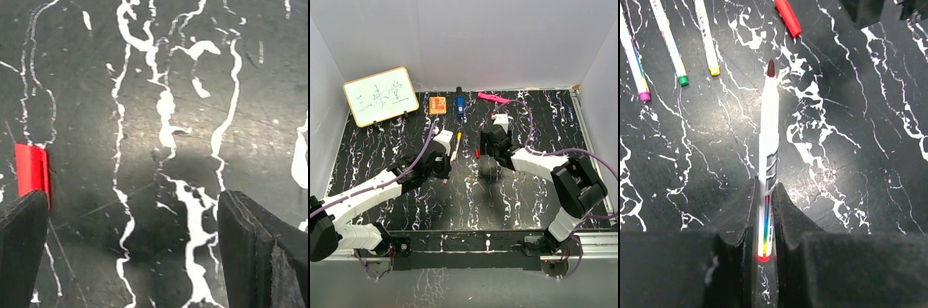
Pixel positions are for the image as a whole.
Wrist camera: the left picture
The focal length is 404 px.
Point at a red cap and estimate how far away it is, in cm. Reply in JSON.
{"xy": [32, 171], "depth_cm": 19.8}
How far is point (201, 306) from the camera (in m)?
0.203
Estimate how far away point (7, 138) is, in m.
0.210
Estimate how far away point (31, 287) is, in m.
0.125
